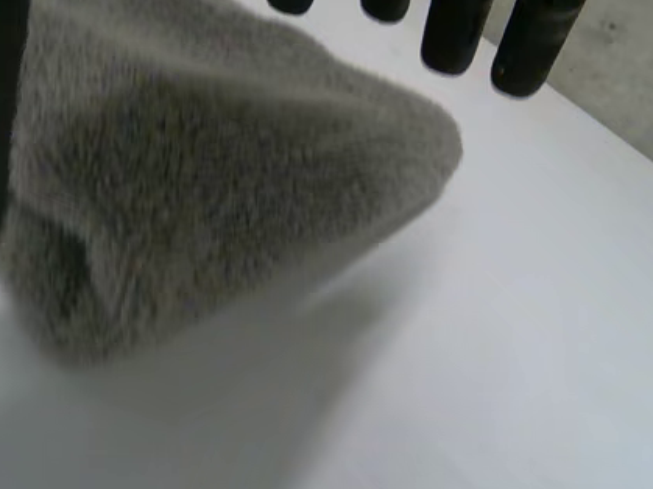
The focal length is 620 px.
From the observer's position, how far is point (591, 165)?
551 millimetres

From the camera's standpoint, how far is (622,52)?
61.4cm

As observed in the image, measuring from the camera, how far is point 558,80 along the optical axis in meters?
0.646

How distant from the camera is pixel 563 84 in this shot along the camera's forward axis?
2.124 ft

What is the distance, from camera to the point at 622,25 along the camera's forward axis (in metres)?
0.606

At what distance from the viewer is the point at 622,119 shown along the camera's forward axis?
2.080ft

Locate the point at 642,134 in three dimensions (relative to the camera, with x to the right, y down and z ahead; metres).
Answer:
(0.313, -0.110, 0.631)

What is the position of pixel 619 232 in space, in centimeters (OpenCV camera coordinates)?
(22.5, -1.0, 49.2)

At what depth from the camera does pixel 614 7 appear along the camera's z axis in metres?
0.603

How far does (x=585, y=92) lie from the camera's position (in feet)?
2.106

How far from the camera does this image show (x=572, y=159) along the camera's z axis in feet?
1.775
